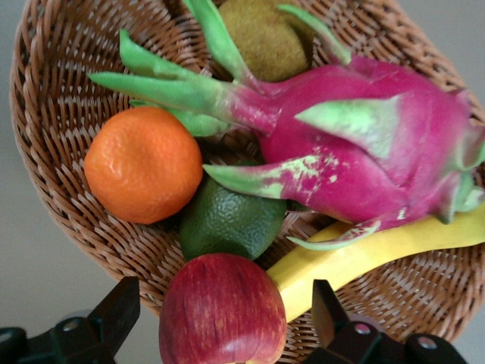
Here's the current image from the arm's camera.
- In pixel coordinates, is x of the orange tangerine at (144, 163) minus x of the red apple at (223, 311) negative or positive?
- negative
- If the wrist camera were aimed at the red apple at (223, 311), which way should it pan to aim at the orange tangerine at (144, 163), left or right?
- left
